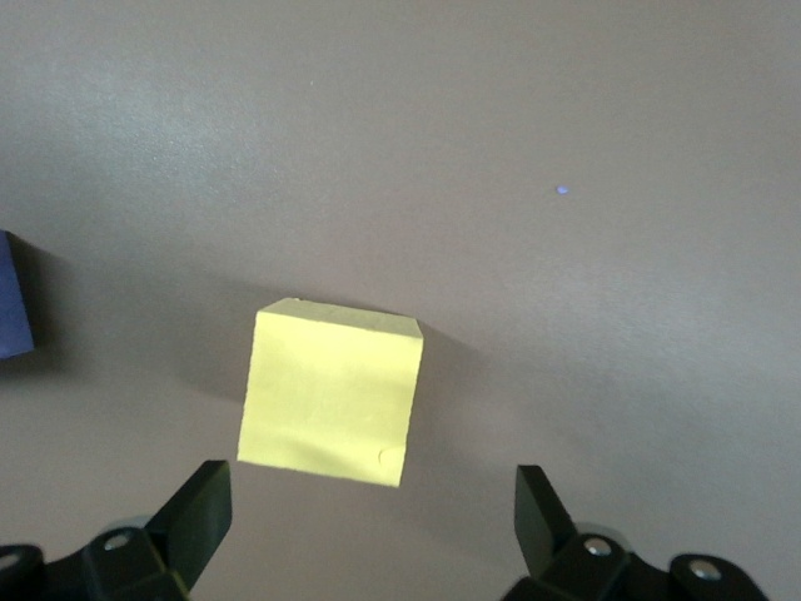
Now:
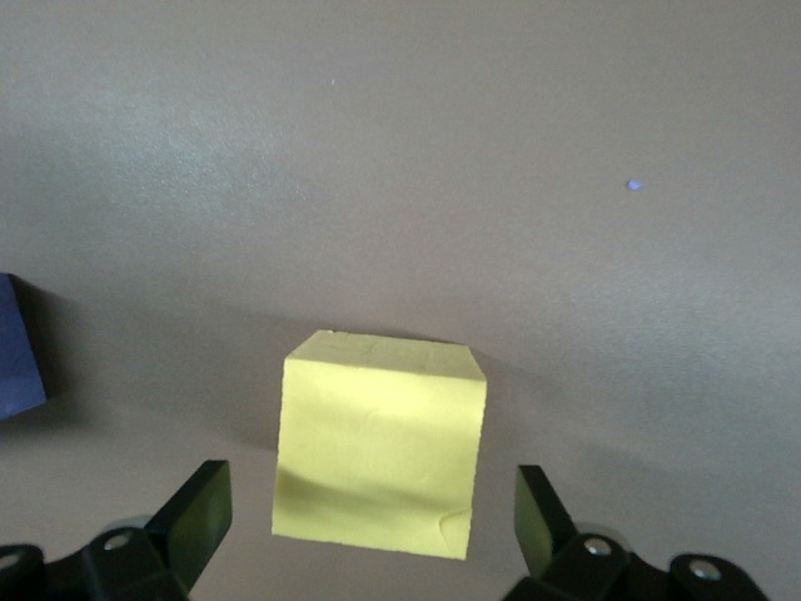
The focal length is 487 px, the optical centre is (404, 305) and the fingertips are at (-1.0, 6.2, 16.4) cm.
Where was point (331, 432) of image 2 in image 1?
[292, 376]
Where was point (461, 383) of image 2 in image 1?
[402, 339]
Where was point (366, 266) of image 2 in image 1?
[331, 244]
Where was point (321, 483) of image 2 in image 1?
[281, 419]
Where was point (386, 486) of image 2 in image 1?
[336, 423]
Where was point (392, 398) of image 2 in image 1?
[345, 349]
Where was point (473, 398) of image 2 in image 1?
[412, 352]
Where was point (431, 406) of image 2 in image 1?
[377, 356]
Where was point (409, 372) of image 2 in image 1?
[360, 328]
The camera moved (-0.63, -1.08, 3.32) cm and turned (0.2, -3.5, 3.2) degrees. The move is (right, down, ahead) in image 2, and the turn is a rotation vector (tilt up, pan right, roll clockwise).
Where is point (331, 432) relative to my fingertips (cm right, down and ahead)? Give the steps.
Same point in image 1: (292, 376)
Lens distortion: small
Corrected for the turn = (292, 376) rotated by (-0.2, 3.5, -3.2) degrees = (327, 382)
Shift in y = 382 - 432 = -50 px
Pixels from centre = 382 - 305 = 77 px
Depth = (focal length · move down - pixels from centre · move ahead) / shift = (487 · (-1.08) - 77 · 3.32) / (-50) = (-525.96 - 255.64) / (-50) = -781.6 / (-50) = 15.6 cm
Right of the camera = (x - centre x) · depth / focal length = (331 - 404) · 15.6 / 487 = -2.3 cm
Down from the camera = (y - centre y) · depth / focal length = (432 - 305) · 15.6 / 487 = 4.1 cm
From the fingertips = (right, down, depth) - fingertips = (-2.3, 4.1, 15.6) - (-1.0, 6.2, 16.4) = (-1.3, -2.1, -0.8) cm
Would the fingertips close on that exact spot? no
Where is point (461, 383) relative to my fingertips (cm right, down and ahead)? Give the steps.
Same point in image 1: (402, 339)
Lens distortion: small
Corrected for the turn = (402, 339) rotated by (-0.2, 3.5, -3.2) degrees = (434, 340)
Shift in y = 340 - 383 = -43 px
Pixels from centre = 340 - 305 = 35 px
Depth = (focal length · move down - pixels from centre · move ahead) / shift = (487 · (-1.08) - 35 · 3.32) / (-43) = (-525.96 - 116.2) / (-43) = -642.16 / (-43) = 14.9 cm
Right of the camera = (x - centre x) · depth / focal length = (461 - 404) · 14.9 / 487 = 1.7 cm
Down from the camera = (y - centre y) · depth / focal length = (383 - 305) · 14.9 / 487 = 2.4 cm
From the fingertips = (right, down, depth) - fingertips = (1.7, 2.4, 14.9) - (-1.0, 6.2, 16.4) = (2.7, -3.8, -1.5) cm
Would the fingertips close on that exact spot? no
